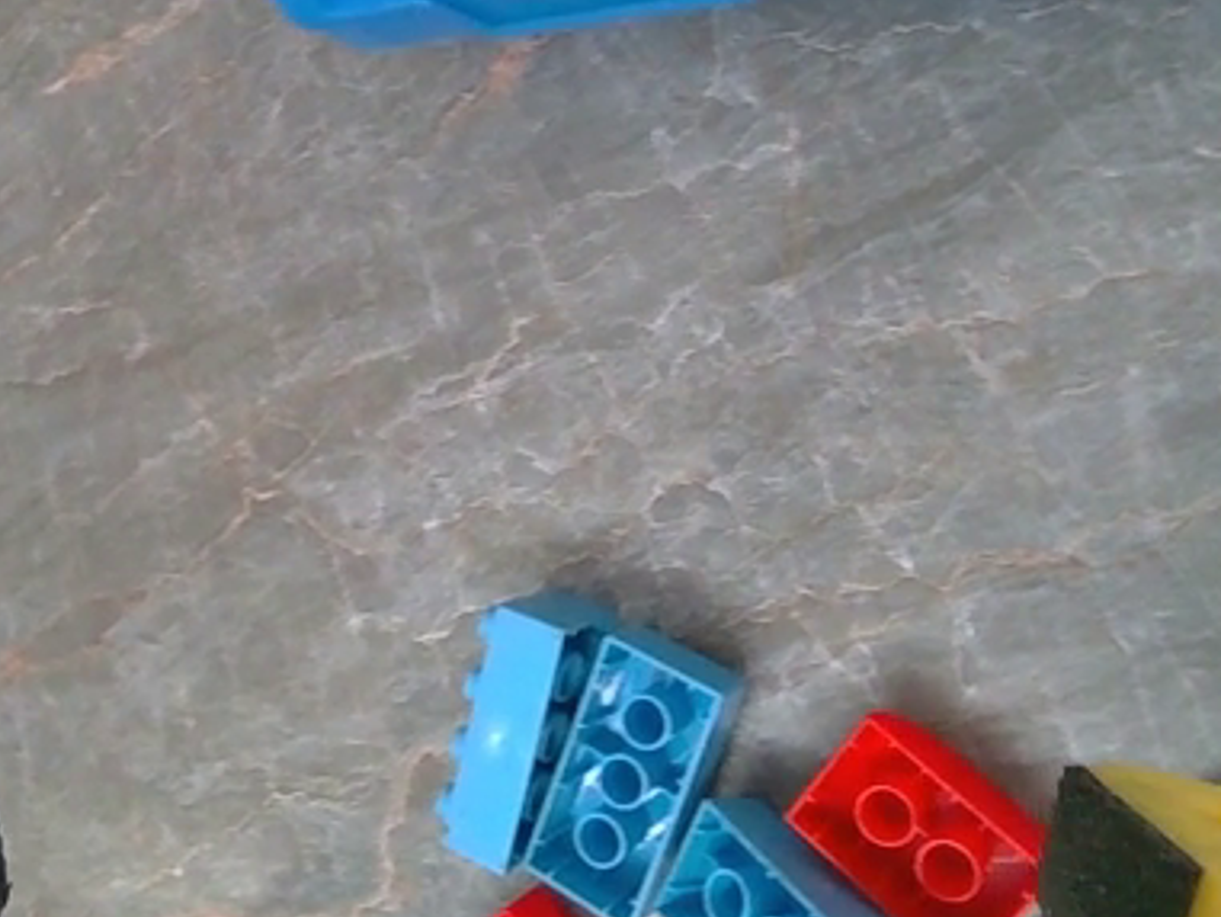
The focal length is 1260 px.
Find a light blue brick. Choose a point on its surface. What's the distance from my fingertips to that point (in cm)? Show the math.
Where the fingertips would meet: pixel (518, 823), depth ≈ 9.3 cm
Light blue brick: pixel (533, 674), depth ≈ 30.1 cm
Ahead = object depth - fingertip depth = 30.1 - 9.3 = 20.8 cm
Right of the fingertips ≈ 0.5 cm
Down from the fingertips ≈ 4.2 cm
Distance = √(ahead² + right² + down²) = √(20.8² + 0.5² + 4.2²) = 21.2 cm
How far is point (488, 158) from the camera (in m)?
0.350
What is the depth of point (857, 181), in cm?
30.0
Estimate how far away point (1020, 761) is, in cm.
27.7
